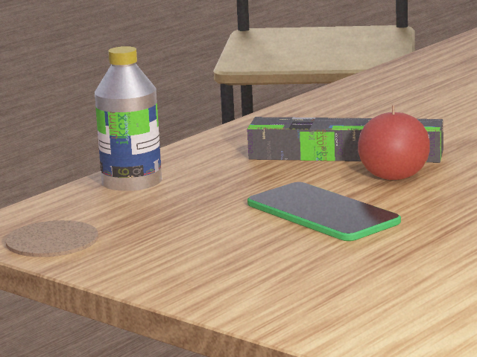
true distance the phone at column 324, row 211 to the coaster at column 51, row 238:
0.27 m
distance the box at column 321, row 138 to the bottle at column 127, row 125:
0.23 m
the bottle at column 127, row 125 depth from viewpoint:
1.66 m
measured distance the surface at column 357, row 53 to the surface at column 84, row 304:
2.13 m
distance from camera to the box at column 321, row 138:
1.74 m
